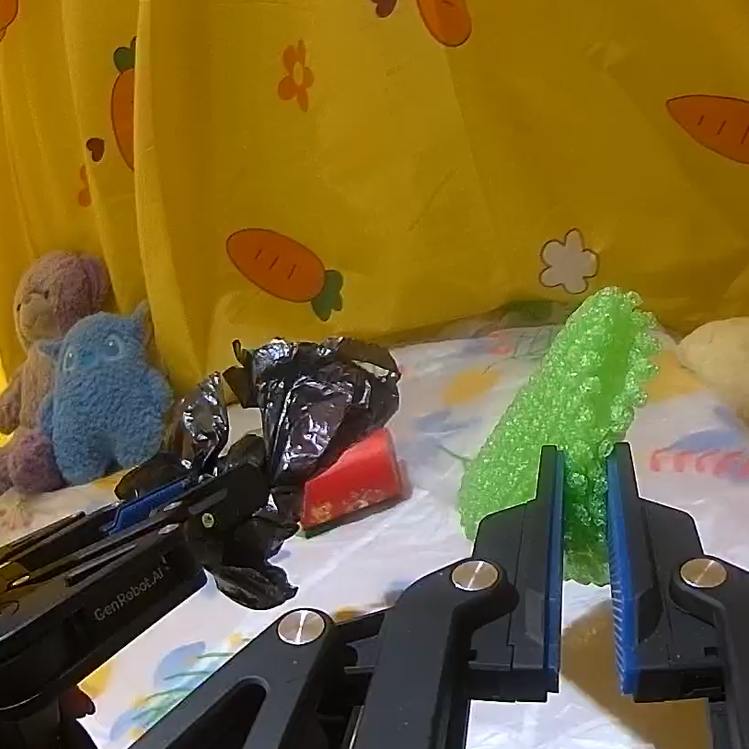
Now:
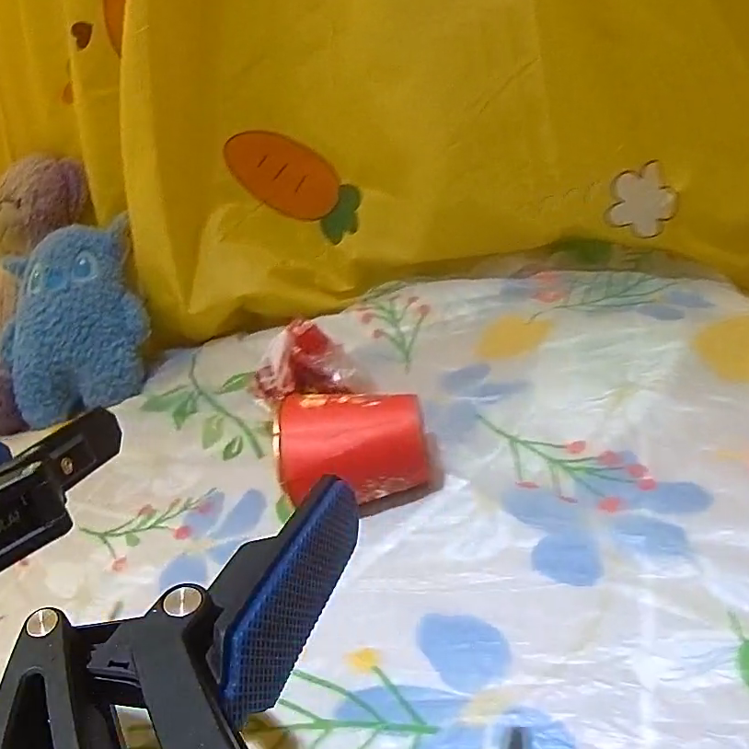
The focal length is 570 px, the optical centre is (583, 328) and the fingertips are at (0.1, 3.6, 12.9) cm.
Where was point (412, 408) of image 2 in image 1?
[386, 441]
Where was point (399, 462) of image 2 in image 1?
[376, 481]
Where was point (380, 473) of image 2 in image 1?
[361, 489]
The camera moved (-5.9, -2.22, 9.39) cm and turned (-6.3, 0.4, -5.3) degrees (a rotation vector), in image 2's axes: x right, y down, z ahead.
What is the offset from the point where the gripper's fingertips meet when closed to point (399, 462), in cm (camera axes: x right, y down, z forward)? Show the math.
Match in image 1: (376, 481)
Lens distortion: significant, but it mostly cancels in the depth
Corrected for the turn = (376, 481) rotated by (6.3, -0.4, 5.3) degrees = (366, 396)
Parallax in y = 396 - 462 = -66 px
Pixels from centre = 396 - 328 = 68 px
Depth = (focal length × move down - pixels from centre × move ahead) / parallax = (570 × (-2.22) - 68 × 9.39) / (-66) = (-1265.4 - 638.52) / (-66) = -1903.92 / (-66) = 28.8 cm
Right of the camera ≈ -9.9 cm
Down from the camera ≈ 7.2 cm
From the fingertips = (right, down, depth) - fingertips = (-9.9, 7.2, 28.8) - (0.1, 3.6, 12.9) = (-10.0, 3.6, 15.9) cm
If I closed now, would that point be between the fingertips? no
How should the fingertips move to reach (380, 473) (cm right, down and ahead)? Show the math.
Match in image 1: (361, 489)
Lens distortion: significant, but it mostly cancels in the depth
Corrected for the turn = (361, 489) rotated by (6.3, -0.4, 5.3) degrees = (351, 403)
Parallax in y = 403 - 473 = -70 px
Pixels from centre = 403 - 328 = 75 px
Depth = (focal length × move down - pixels from centre × move ahead) / parallax = (570 × (-2.22) - 75 × 9.39) / (-70) = (-1265.4 - 704.25) / (-70) = -1969.65 / (-70) = 28.1 cm
Right of the camera ≈ -10.7 cm
Down from the camera ≈ 7.7 cm
From the fingertips = (right, down, depth) - fingertips = (-10.7, 7.7, 28.1) - (0.1, 3.6, 12.9) = (-10.8, 4.1, 15.2) cm
If I closed now, would that point be between the fingertips? no
